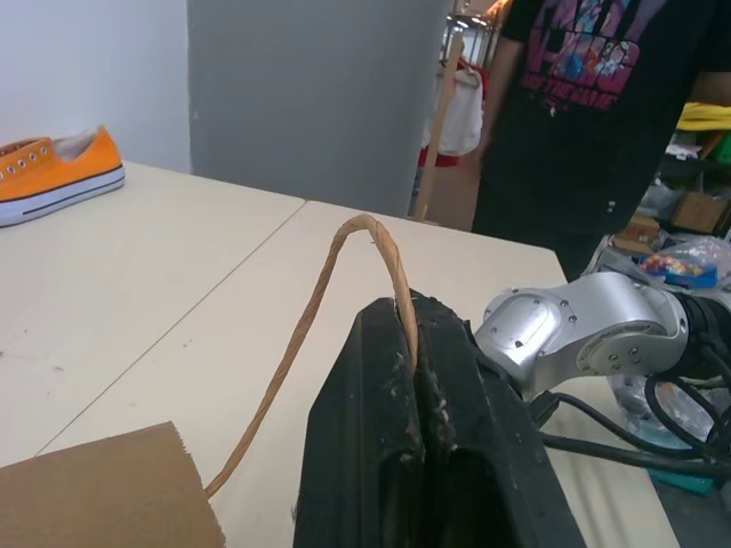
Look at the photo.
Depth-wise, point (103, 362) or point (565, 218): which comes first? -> point (103, 362)
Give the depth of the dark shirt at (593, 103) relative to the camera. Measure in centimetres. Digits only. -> 85.1
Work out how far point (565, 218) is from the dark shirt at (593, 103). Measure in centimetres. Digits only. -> 22.3
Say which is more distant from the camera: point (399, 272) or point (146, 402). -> point (146, 402)
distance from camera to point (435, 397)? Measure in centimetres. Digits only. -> 6.2
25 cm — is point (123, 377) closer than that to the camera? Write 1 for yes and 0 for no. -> 0
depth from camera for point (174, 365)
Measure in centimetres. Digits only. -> 33.6
